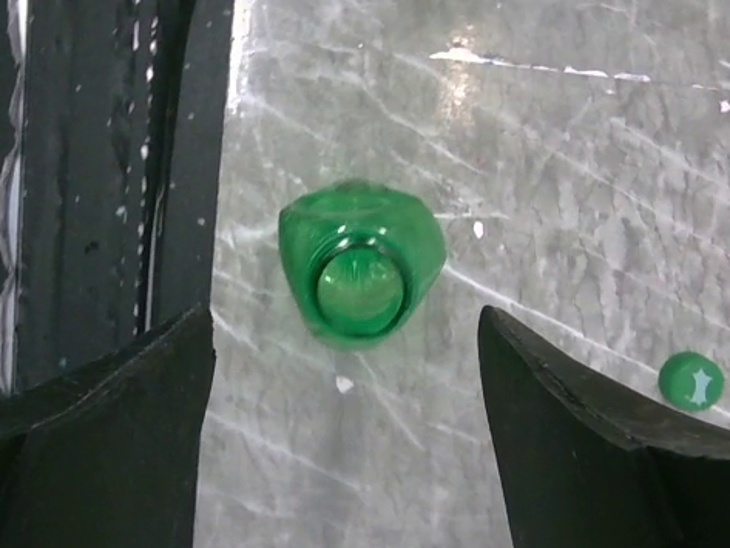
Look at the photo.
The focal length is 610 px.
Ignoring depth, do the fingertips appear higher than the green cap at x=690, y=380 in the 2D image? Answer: Yep
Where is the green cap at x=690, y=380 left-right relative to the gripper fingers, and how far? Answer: Right by 17.4 centimeters
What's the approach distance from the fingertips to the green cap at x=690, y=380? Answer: 6.7 centimeters
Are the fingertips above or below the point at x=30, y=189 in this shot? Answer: Below
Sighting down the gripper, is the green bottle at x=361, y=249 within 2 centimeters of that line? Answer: Yep
